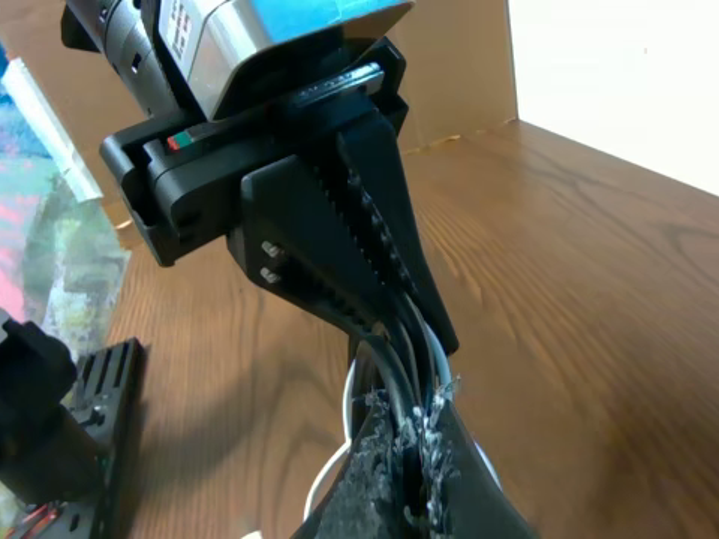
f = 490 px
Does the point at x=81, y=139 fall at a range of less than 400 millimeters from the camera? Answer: No
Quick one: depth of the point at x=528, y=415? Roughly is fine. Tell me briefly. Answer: The depth of the point at x=528, y=415 is 39 centimeters.
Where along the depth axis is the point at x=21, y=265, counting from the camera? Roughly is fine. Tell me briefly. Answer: The z-distance from the camera to the point at x=21, y=265 is 92 centimeters.
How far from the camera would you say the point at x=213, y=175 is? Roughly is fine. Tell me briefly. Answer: The point at x=213, y=175 has a depth from the camera of 13 centimeters.
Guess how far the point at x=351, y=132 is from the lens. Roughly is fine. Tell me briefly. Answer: Looking through the camera, the point at x=351, y=132 is about 15 centimeters away.
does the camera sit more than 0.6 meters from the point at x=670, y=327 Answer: No
